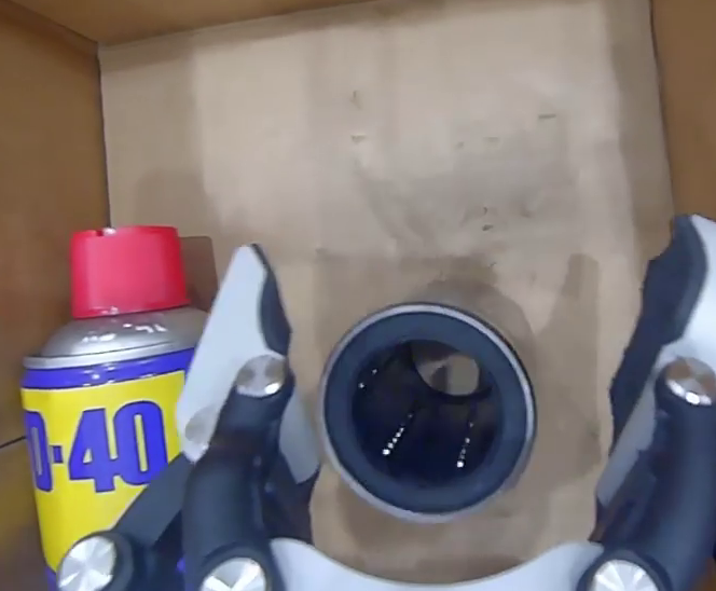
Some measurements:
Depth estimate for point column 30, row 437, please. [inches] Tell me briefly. Around 6.5 inches.
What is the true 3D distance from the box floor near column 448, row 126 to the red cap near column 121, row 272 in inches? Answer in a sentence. It comes to 4.5 inches.
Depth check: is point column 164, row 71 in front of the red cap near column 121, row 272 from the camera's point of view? No
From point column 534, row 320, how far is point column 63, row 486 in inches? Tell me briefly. Somewhere around 5.8 inches.
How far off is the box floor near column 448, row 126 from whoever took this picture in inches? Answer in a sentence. The box floor near column 448, row 126 sits about 7.1 inches away.
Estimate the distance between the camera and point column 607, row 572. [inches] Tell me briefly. Roughly 2.3 inches from the viewpoint.
